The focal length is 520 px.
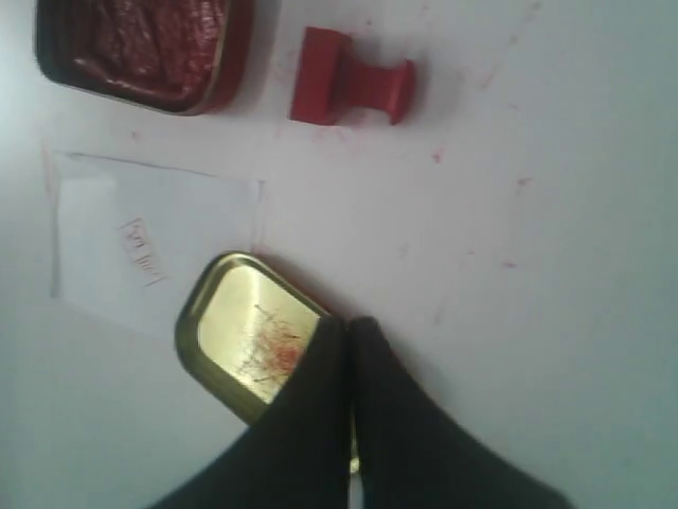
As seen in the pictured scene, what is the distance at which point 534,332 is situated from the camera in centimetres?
24.1

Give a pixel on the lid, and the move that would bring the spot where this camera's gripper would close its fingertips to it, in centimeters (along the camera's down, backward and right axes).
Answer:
(250, 330), offset (2.3, -17.7, -4.9)

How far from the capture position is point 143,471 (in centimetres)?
34.3

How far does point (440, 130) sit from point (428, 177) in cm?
2.2

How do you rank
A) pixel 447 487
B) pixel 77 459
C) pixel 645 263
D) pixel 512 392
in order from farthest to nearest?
pixel 77 459, pixel 512 392, pixel 645 263, pixel 447 487

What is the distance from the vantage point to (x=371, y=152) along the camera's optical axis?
0.26m

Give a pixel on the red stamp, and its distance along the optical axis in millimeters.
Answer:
[350, 89], 246 millimeters

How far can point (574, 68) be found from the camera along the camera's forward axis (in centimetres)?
21.8

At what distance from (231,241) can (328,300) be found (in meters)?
0.07

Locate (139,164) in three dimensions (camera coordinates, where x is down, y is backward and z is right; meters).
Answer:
(-0.040, -0.309, -0.117)

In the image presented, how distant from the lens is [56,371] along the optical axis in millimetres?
361

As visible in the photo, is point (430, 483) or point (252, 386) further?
point (252, 386)

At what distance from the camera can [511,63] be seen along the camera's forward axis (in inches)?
8.89

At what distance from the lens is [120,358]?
0.34 metres

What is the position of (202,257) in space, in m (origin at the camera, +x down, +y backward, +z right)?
(0.014, -0.301, -0.077)

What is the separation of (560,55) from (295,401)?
19.5cm

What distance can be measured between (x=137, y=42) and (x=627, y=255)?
0.875 feet

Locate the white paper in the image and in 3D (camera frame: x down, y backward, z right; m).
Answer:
[148, 239], at (0.004, -0.314, -0.113)

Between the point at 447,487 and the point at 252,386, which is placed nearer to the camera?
the point at 447,487

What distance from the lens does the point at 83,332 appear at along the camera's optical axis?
346 mm
